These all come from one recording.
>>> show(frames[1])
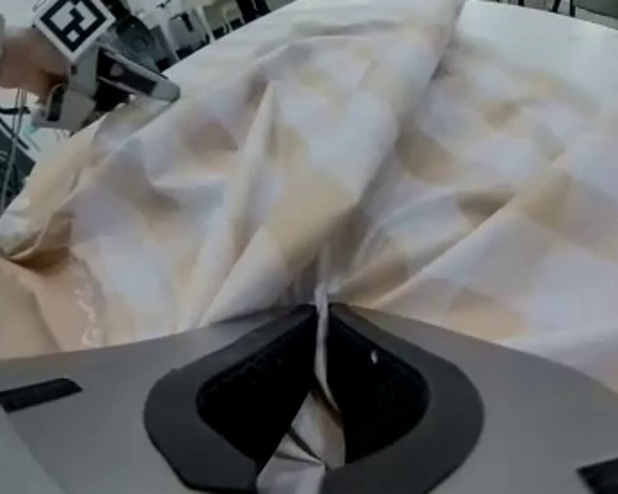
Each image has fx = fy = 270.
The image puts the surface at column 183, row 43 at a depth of 2.507 m.
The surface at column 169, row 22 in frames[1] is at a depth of 2.233 m.
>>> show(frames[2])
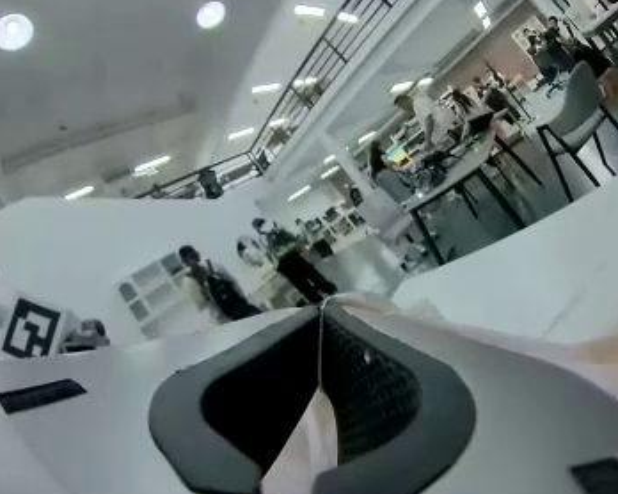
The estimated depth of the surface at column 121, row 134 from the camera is 5.389 m.
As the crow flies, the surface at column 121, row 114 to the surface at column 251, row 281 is 4.857 m.
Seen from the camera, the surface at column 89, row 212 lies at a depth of 3.014 m.
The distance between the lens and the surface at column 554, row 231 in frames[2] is 0.404 m.
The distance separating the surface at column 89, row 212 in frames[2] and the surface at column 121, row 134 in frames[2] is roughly 3.665 m.
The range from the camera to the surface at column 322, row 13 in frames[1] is 0.337 m.
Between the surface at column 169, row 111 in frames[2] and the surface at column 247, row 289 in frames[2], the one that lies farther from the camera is the surface at column 169, row 111 in frames[2].
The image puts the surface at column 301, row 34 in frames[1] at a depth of 0.303 m.
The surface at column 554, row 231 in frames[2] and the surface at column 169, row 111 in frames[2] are 7.517 m apart.
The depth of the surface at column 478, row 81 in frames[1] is 0.172 m.
